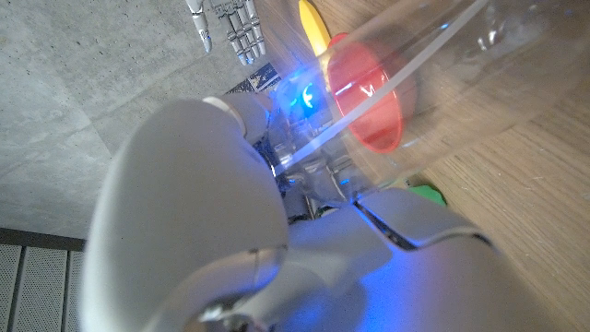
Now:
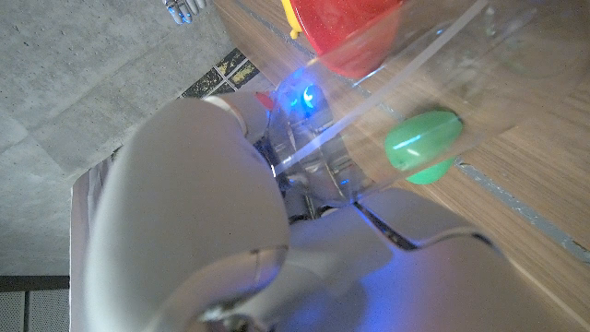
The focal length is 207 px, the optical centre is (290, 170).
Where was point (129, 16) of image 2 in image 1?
[183, 33]
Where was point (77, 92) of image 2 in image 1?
[133, 92]
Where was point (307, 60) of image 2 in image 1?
hidden
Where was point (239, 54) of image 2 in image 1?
[271, 70]
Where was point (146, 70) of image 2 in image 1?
[190, 77]
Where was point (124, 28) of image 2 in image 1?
[178, 42]
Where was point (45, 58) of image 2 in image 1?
[113, 64]
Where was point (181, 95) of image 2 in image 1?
hidden
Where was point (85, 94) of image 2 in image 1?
[138, 94]
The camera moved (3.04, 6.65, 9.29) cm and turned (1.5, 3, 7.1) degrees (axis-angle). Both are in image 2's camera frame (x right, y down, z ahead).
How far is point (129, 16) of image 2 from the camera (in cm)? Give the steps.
Match in image 1: (183, 33)
Lens distortion: small, but non-square pixels can throw off triangulation
Depth ≈ 69.8 cm
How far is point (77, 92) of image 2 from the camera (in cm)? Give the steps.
Match in image 1: (133, 92)
Lens distortion: small, but non-square pixels can throw off triangulation
Depth ≈ 74.7 cm
